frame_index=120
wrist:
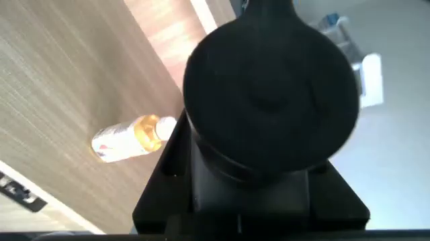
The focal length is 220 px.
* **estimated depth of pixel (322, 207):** 7.5 cm
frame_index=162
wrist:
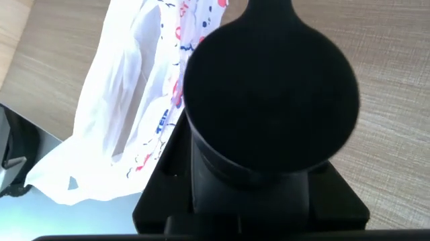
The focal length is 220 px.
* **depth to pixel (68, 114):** 39.0 cm
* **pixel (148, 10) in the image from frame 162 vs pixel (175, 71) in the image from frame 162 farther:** pixel (148, 10) in the image from frame 162
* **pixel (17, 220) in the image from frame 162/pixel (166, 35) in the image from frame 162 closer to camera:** pixel (166, 35) in the image from frame 162
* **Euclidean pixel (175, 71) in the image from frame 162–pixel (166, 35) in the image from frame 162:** 4.9 cm
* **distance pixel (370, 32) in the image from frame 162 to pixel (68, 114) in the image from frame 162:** 46.7 cm
